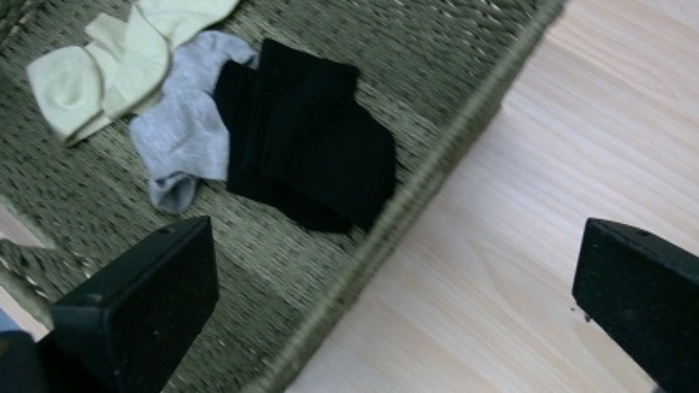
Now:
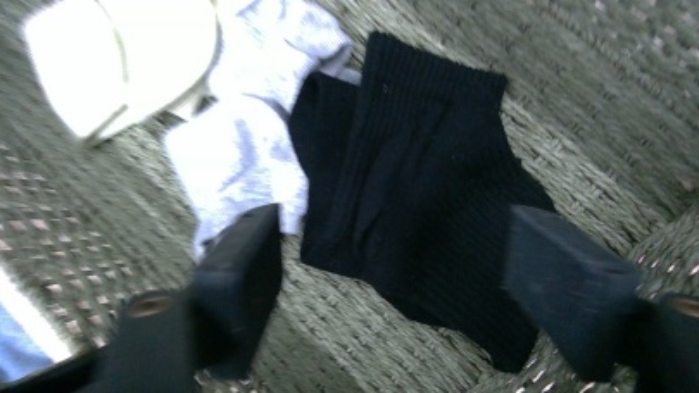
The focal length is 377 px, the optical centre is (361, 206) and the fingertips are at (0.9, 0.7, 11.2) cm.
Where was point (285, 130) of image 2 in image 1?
[214, 104]
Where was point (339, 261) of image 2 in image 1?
[253, 187]
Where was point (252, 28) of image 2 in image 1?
[193, 53]
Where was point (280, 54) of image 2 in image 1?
[211, 65]
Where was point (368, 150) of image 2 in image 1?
[265, 108]
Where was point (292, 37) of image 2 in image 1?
[220, 56]
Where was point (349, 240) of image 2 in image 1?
[258, 168]
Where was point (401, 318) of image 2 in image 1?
[305, 235]
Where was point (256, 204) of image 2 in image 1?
[195, 160]
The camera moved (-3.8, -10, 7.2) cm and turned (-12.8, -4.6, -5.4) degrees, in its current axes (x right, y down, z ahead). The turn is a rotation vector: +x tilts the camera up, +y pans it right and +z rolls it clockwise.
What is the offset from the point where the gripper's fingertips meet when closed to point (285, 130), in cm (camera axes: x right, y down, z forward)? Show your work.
In image 1: (214, 104)
Lens distortion: small
Without the rotation = (214, 104) rotated by (12.8, 4.6, 5.4) degrees = (251, -3)
Shift in y = -3 − 130 = -133 px
Pixels from centre = -3 − 206 = -209 px
Depth = (focal length × move down − pixels from centre × move ahead) ÷ shift = (377 × (-10) − (-209) × 7.2) ÷ (-133) = (-3770 − (-1504.8)) ÷ (-133) = -2265.2 ÷ (-133) = 17.0 cm
Right of the camera = (x − centre x) × depth ÷ focal length = (285 − 361) × 17.0 ÷ 377 = -3.4 cm
Down from the camera = (y − centre y) × depth ÷ focal length = (130 − 206) × 17.0 ÷ 377 = -3.4 cm
Offset = (right, down, depth) − fingertips = (-3.4, -3.4, 17.0) − (0.9, 0.7, 11.2) = (-4.3, -4.1, 5.8) cm
Between the fingers? no
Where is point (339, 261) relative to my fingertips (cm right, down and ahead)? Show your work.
In image 1: (253, 187)
Lens distortion: small
Without the rotation = (253, 187) rotated by (12.8, 4.6, 5.4) degrees = (288, 92)
Shift in y = 92 − 261 = -169 px
Pixels from centre = 92 − 206 = -114 px
Depth = (focal length × move down − pixels from centre × move ahead) ÷ shift = (377 × (-10) − (-114) × 7.2) ÷ (-169) = (-3770 − (-820.8)) ÷ (-169) = -2949.2 ÷ (-169) = 17.5 cm
Right of the camera = (x − centre x) × depth ÷ focal length = (339 − 361) × 17.5 ÷ 377 = -1.0 cm
Down from the camera = (y − centre y) × depth ÷ focal length = (261 − 206) × 17.5 ÷ 377 = 2.6 cm
Offset = (right, down, depth) − fingertips = (-1.0, 2.6, 17.5) − (0.9, 0.7, 11.2) = (-1.9, 1.9, 6.3) cm
Between the fingers? no
